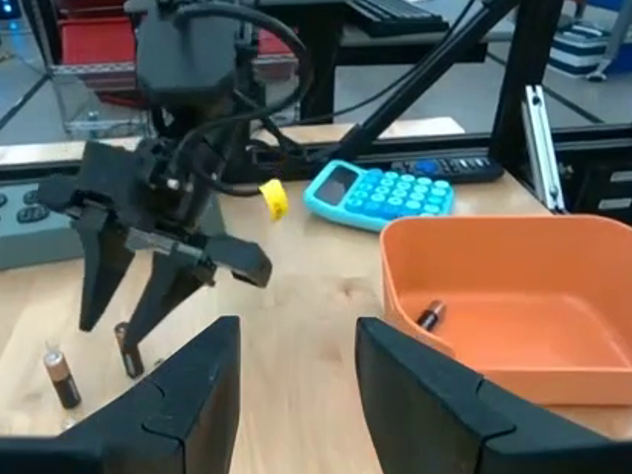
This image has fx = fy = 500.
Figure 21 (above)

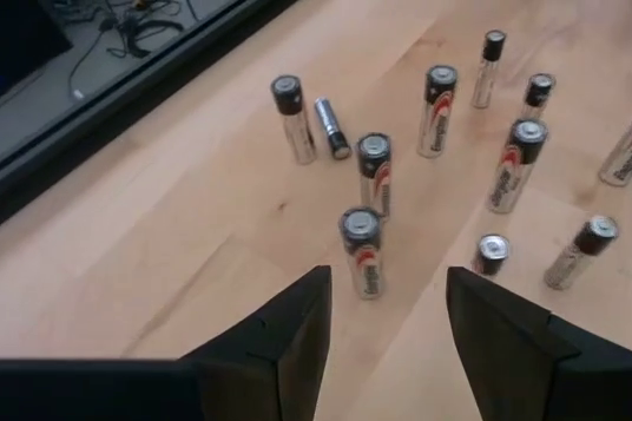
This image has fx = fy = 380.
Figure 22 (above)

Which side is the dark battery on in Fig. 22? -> Right.
